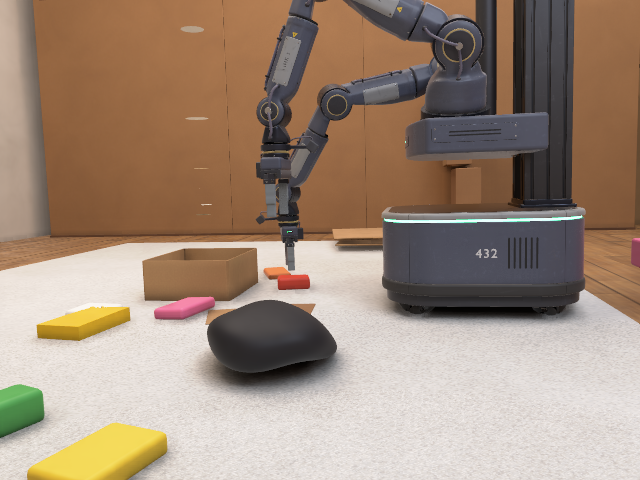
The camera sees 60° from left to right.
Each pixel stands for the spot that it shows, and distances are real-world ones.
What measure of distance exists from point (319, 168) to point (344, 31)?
86.4cm

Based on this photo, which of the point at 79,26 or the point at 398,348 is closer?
the point at 398,348

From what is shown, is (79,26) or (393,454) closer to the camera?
(393,454)

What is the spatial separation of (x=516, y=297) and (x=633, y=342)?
25.2 cm

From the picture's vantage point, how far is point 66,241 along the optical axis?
11.698 feet

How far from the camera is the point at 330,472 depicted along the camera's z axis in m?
0.61

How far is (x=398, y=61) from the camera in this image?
11.164ft

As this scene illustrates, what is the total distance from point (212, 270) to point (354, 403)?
2.727ft

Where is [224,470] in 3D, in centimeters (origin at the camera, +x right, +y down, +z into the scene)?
(-10.8, 26.2, 62.4)

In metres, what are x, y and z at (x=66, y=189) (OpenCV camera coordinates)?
(-1.780, -0.355, 3.858)

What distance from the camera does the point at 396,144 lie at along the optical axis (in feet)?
11.34

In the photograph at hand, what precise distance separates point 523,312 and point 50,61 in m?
3.67

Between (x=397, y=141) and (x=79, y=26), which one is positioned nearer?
(x=397, y=141)

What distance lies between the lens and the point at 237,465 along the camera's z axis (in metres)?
0.63

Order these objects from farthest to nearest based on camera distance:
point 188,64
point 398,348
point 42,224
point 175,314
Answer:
point 42,224 > point 188,64 > point 175,314 > point 398,348

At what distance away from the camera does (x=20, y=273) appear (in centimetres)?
218.7

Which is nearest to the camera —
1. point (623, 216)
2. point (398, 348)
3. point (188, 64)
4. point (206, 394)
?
point (206, 394)

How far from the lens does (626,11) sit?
3.17 meters

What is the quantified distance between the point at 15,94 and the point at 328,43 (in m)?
2.19

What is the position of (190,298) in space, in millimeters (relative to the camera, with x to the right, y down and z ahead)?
(-344, 155, 1458)

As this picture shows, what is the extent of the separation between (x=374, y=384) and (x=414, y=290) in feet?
1.42

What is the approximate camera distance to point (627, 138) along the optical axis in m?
3.24

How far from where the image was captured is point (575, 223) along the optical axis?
122.7 cm
